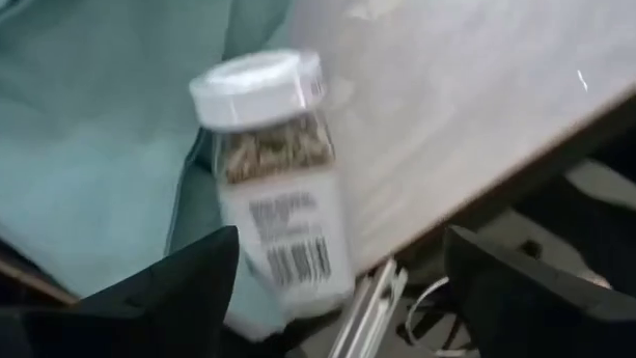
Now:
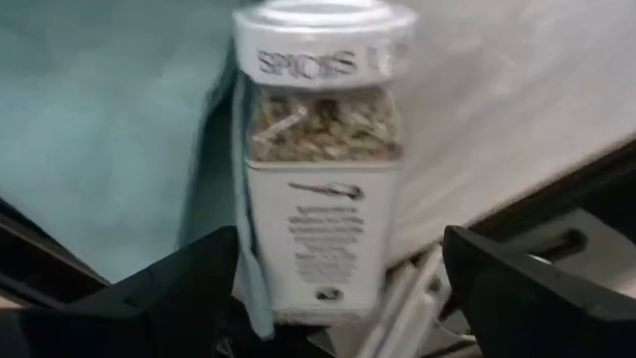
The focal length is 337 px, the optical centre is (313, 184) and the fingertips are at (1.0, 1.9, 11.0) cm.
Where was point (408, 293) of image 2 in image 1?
[368, 300]
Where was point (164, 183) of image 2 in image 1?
[150, 219]
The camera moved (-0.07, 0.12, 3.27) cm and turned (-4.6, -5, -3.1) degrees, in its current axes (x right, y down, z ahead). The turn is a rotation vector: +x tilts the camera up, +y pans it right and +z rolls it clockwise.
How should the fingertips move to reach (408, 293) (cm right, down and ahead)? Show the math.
In image 1: (368, 300)
Lens distortion: small
Without the rotation = (368, 300) rotated by (4.6, 5, 3.1) degrees = (391, 276)
Shift in x = 391 - 408 = -17 px
Pixels from centre = 391 - 313 = 78 px
Depth = (focal length · move right - pixels from centre · move ahead) / shift = (337 · (-0.07) - 78 · 3.27) / (-17) = (-23.59 - 255.06) / (-17) = -278.65 / (-17) = 16.4 cm
Right of the camera = (x - centre x) · depth / focal length = (408 - 313) · 16.4 / 337 = 4.6 cm
Down from the camera = (y - centre y) · depth / focal length = (293 - 184) · 16.4 / 337 = 5.3 cm
From the fingertips = (right, down, depth) - fingertips = (4.6, 5.3, 16.4) - (1.0, 1.9, 11.0) = (3.6, 3.4, 5.4) cm
If I closed now, would that point be between the fingertips? no
